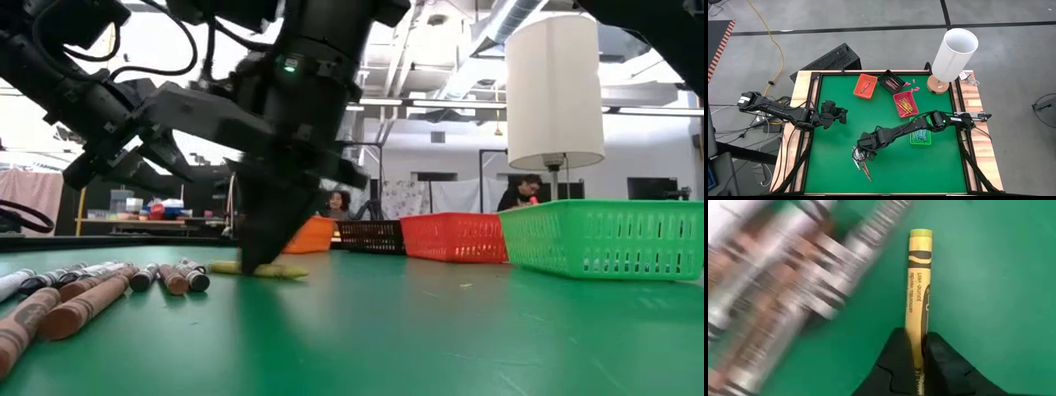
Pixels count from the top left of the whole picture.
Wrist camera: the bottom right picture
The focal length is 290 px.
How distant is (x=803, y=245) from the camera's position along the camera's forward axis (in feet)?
0.352

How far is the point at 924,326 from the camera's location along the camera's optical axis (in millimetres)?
107

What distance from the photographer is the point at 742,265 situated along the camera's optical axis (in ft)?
0.352

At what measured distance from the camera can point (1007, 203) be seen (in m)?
0.110

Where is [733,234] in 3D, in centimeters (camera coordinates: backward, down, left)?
(-10.7, -2.3, 5.5)

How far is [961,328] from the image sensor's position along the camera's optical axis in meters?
0.112

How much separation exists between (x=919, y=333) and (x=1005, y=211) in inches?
2.29

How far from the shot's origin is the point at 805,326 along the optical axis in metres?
0.110

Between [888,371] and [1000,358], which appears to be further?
[1000,358]

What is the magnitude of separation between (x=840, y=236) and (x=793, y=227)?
1.7cm

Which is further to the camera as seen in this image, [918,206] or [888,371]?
[918,206]

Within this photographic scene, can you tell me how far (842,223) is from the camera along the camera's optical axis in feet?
0.363

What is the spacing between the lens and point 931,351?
0.280 feet

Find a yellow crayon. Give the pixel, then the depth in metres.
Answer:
[919,288], 0.107 metres

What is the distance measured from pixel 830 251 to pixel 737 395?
2.57 inches

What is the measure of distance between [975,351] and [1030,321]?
0.025 meters

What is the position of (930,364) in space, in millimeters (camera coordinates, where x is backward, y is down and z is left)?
(-81, 19, -14)
